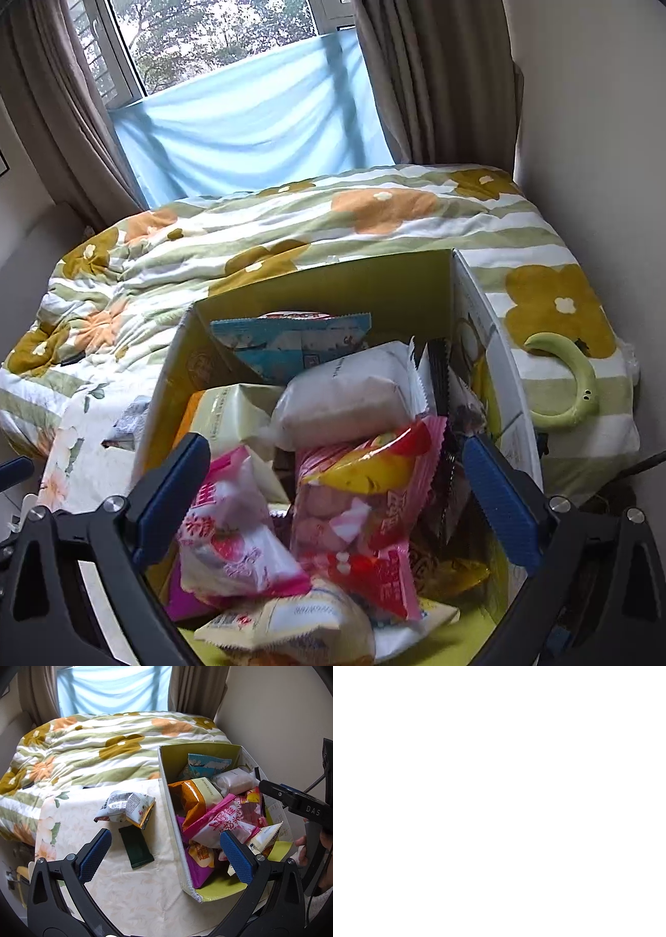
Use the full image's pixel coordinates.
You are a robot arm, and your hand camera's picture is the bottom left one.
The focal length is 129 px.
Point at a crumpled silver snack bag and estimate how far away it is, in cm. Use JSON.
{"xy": [125, 810], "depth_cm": 23.6}
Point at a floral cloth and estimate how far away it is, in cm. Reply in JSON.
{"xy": [129, 895], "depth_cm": 19.8}
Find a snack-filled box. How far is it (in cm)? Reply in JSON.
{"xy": [173, 816], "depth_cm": 18.2}
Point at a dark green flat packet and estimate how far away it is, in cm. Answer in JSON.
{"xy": [136, 846], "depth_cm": 26.0}
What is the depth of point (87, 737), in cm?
68.8
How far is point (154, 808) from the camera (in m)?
0.319
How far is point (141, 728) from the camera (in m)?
0.773
